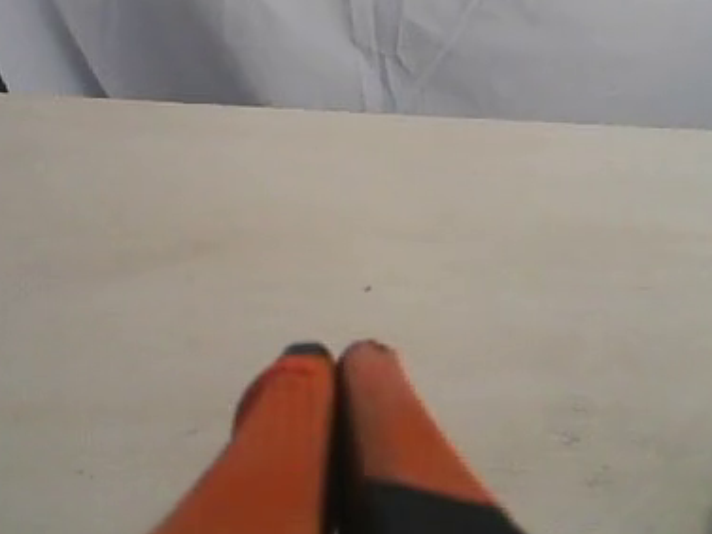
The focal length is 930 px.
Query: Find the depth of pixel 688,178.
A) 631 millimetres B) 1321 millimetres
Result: A) 631 millimetres
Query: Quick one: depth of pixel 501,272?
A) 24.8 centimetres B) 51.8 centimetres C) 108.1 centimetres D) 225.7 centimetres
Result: B) 51.8 centimetres
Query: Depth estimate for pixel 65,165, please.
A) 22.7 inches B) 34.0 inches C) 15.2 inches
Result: A) 22.7 inches
